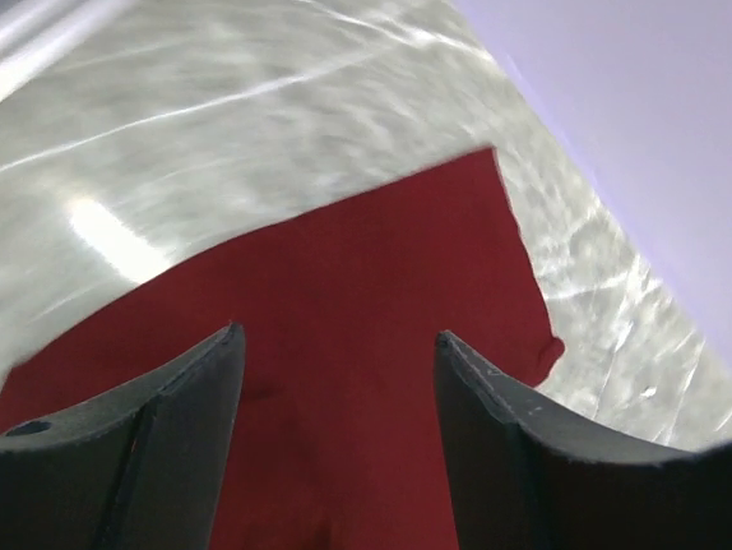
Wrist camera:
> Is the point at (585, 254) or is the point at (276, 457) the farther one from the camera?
point at (585, 254)
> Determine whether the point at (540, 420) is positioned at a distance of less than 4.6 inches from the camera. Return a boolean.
True
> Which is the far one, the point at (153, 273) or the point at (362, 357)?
point at (362, 357)
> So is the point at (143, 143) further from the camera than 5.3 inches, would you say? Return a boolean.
True
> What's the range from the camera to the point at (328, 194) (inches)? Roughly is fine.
13
